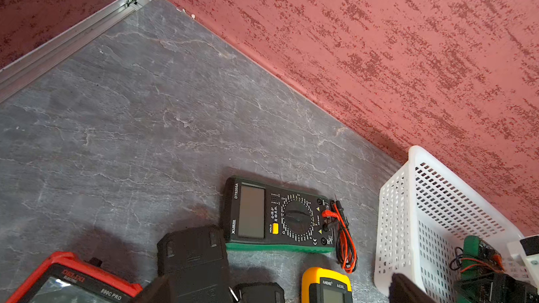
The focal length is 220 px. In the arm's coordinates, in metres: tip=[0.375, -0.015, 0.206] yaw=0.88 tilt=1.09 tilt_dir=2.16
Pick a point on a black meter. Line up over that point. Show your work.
Black meter: at (198, 272)
Going straight down, the gripper lands at: (202, 296)
Error right in the picture ≈ -0.007 m
Error up in the picture ≈ 0.019 m
Picture right, in the arm's axes = (cos(yaw), sin(yaw)) = (cos(0.88), sin(0.88)) = (0.637, 0.771)
Picture up, in the arm's axes = (-sin(yaw), cos(yaw)) = (-0.771, 0.637)
Move = error right × picture right + error up × picture up = -0.007 × (0.637, 0.771) + 0.019 × (-0.771, 0.637) = (-0.019, 0.007) m
New position = tip + move = (0.375, -0.015) + (-0.019, 0.007) = (0.356, -0.008) m
Distance to move = √((-0.019)² + 0.007²) = 0.02025 m
Already lined up (within 0.02 m)? 0.02025 ≥ 0.02, so no
